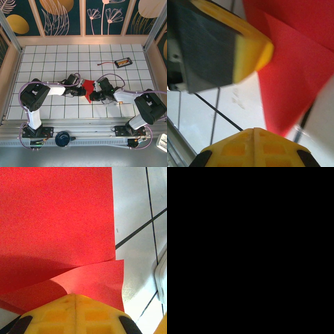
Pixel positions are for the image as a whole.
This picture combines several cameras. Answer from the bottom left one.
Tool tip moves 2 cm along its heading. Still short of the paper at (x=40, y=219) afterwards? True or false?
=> false
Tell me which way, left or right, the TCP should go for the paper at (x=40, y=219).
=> left
